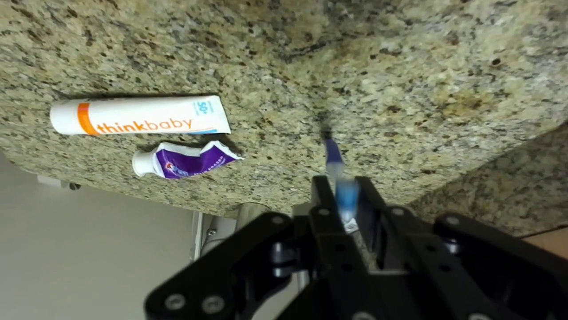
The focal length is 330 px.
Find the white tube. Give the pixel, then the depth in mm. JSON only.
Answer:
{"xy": [140, 116], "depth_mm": 295}

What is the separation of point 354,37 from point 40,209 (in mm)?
654

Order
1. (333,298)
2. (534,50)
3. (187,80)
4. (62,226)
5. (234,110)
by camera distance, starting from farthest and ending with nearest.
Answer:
(62,226), (234,110), (187,80), (534,50), (333,298)

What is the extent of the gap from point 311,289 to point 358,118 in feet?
0.740

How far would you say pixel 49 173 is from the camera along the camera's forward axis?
50.3 cm

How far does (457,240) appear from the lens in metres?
0.114

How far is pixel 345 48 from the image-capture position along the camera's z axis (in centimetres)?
22.8

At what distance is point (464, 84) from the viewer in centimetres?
24.5

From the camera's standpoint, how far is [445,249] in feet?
0.321

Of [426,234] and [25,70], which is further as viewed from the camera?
[25,70]

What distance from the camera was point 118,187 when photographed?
0.519m

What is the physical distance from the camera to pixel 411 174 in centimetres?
37.2

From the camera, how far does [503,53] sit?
0.217 metres

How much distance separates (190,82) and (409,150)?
0.722ft

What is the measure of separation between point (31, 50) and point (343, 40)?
0.251 meters

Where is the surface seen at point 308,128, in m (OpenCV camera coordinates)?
(0.024, -0.032, 0.317)

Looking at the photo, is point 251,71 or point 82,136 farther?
point 82,136

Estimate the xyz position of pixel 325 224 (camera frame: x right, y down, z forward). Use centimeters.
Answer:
(1.5, 2.3, 11.9)
